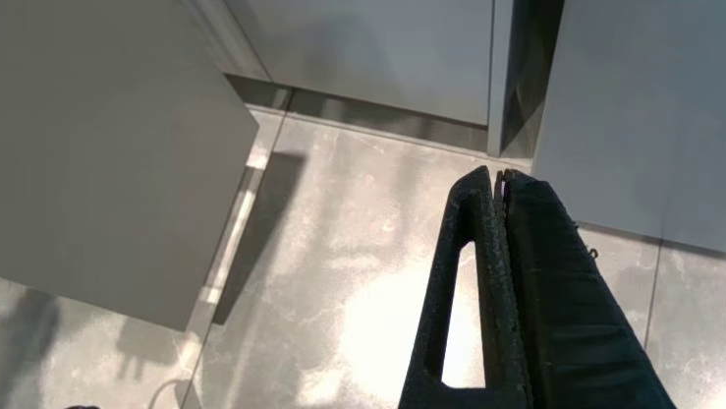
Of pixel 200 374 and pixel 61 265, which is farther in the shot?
pixel 200 374

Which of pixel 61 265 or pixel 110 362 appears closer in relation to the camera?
pixel 61 265

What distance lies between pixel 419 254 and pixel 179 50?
1.163 ft

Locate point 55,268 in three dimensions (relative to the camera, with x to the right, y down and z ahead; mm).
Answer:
(-244, 52, 545)

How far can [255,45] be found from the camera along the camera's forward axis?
724mm

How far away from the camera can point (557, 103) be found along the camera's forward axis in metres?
0.52

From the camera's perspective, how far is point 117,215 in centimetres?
60.6

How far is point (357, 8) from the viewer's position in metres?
0.61

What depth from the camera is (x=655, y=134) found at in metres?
0.51

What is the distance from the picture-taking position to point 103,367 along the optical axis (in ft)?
2.67

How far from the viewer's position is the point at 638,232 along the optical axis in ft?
2.33

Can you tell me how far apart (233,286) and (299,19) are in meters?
0.34

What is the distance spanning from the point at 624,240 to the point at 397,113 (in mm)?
332

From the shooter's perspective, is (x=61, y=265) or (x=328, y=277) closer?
(x=61, y=265)

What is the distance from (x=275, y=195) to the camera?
2.753 feet

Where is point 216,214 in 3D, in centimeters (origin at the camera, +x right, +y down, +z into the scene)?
(-17.4, 1.3, 80.1)

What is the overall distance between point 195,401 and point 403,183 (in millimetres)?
362

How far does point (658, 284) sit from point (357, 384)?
37.9 cm

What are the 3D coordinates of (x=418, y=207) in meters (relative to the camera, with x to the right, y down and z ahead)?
(0.071, 0.004, 0.799)

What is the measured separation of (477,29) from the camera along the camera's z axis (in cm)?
58.3

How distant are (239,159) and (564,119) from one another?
443 mm
